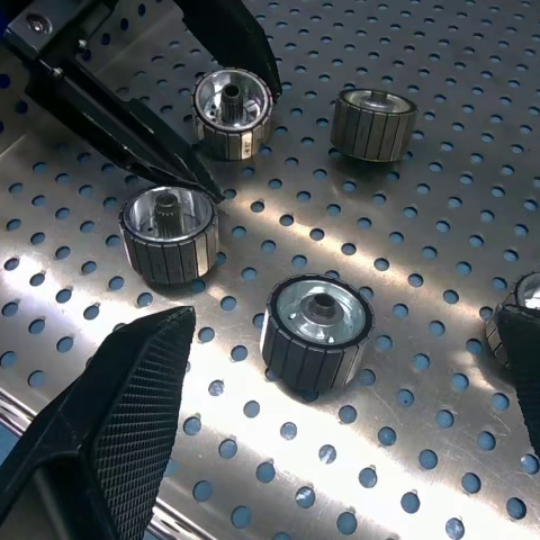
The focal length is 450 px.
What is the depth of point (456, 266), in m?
0.22
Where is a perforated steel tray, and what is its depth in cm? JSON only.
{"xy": [531, 90], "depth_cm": 28.6}
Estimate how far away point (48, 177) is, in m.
0.24
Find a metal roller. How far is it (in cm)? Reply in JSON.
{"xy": [374, 120], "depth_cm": 22.5}
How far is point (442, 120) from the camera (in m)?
0.27
